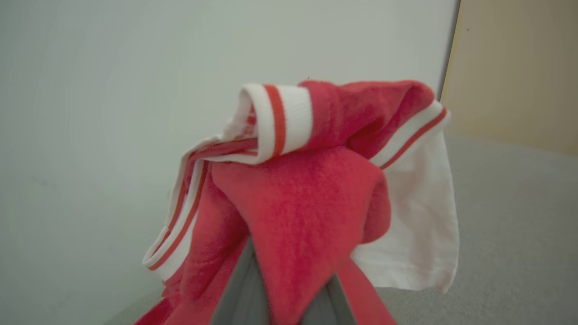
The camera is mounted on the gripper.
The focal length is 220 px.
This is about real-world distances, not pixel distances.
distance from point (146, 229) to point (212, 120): 24 cm
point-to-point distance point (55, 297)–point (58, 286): 2 cm
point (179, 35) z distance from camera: 35 cm
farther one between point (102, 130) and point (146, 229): point (146, 229)
